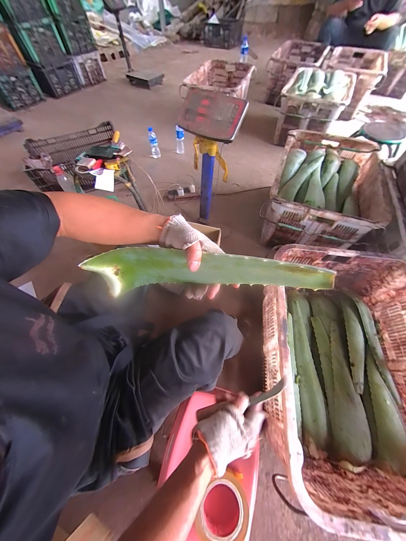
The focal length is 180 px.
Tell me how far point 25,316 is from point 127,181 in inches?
36.17

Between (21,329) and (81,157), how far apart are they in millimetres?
1063

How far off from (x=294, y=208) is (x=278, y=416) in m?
0.752

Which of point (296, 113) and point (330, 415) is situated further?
point (296, 113)

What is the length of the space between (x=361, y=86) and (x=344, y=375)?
101.72 inches

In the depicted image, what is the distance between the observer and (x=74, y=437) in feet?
0.752

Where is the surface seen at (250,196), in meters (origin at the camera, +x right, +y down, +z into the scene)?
(0.348, -0.538, 1.346)

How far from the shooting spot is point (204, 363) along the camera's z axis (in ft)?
1.332

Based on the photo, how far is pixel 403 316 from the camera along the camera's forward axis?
634 mm

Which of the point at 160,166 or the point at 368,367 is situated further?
the point at 160,166

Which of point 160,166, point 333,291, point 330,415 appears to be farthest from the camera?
point 160,166

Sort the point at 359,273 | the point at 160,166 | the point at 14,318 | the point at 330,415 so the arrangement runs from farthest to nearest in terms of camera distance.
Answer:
1. the point at 160,166
2. the point at 359,273
3. the point at 330,415
4. the point at 14,318

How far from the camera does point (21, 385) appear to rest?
0.185 m

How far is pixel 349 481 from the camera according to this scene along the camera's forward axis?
20.44 inches

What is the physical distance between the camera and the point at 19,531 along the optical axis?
0.145m

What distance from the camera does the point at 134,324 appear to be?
1.746ft

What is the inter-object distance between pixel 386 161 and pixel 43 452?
5.063 ft

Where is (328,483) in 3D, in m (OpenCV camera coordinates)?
(0.326, 0.554, 0.478)

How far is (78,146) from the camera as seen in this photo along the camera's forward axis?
139.4cm

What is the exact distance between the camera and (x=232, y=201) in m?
1.343

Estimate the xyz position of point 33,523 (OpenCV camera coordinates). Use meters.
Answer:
(-0.145, 0.216, 0.157)

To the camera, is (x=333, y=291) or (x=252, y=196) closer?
(x=333, y=291)

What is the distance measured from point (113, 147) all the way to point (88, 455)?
45.91 inches
